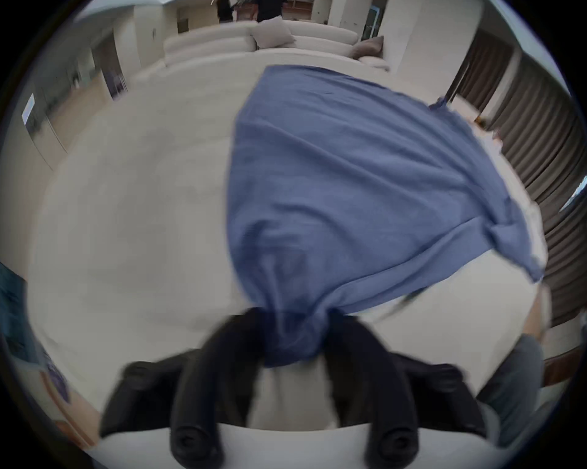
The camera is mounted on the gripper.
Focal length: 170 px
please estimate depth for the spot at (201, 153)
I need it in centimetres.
It's roughly 14.9 centimetres from the lens.
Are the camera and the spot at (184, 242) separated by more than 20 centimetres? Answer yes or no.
No.
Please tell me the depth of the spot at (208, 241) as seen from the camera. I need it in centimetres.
I'd estimate 11.4 centimetres.
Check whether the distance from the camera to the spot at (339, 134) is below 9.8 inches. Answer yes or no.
Yes.
